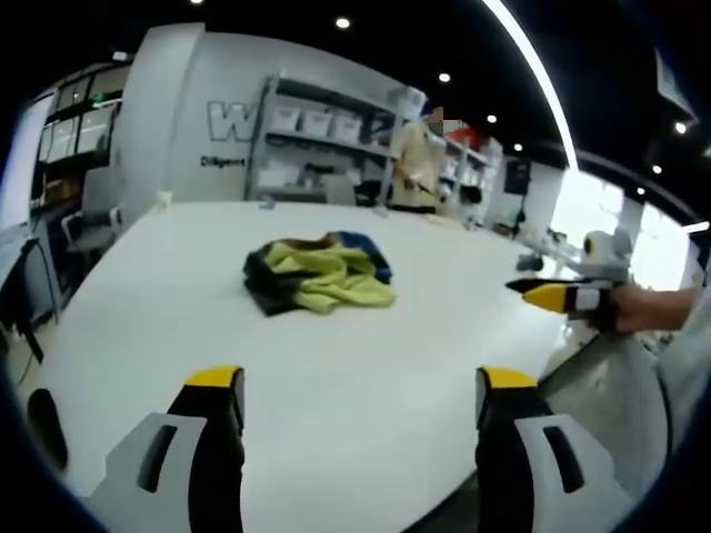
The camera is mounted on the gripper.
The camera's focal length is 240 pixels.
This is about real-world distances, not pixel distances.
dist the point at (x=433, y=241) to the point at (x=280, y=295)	74.8 cm.
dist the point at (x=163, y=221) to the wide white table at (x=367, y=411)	81.5 cm.
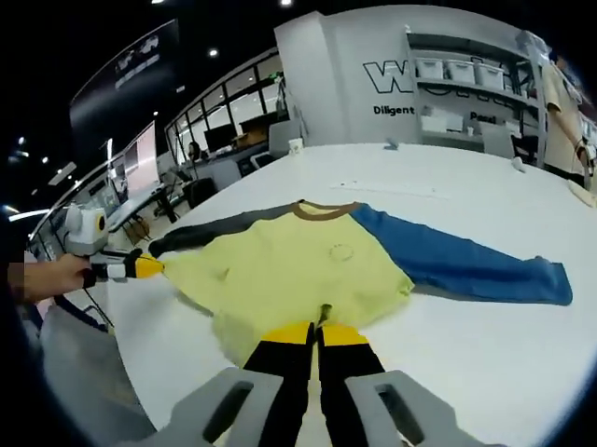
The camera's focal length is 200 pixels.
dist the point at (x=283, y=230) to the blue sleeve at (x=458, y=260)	28.4 cm.
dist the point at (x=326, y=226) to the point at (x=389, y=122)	248.6 cm.
